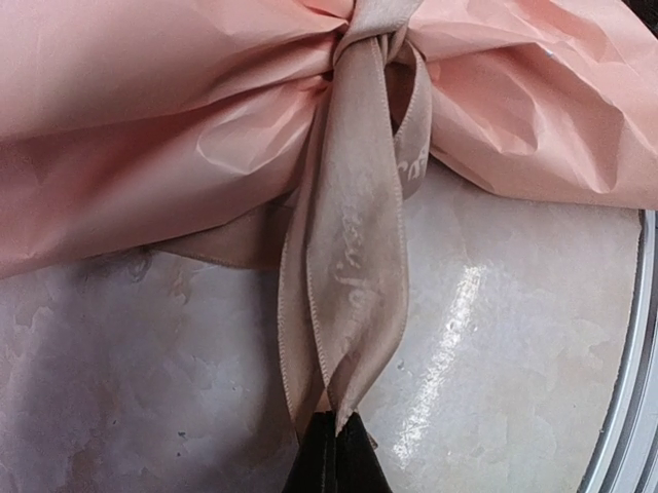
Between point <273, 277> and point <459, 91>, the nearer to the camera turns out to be point <459, 91>.
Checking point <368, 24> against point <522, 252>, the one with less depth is point <368, 24>.
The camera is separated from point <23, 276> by 11.1 centimetres.
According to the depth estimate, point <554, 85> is 8.8 centimetres from the camera.
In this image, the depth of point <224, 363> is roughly 11.0 centimetres.
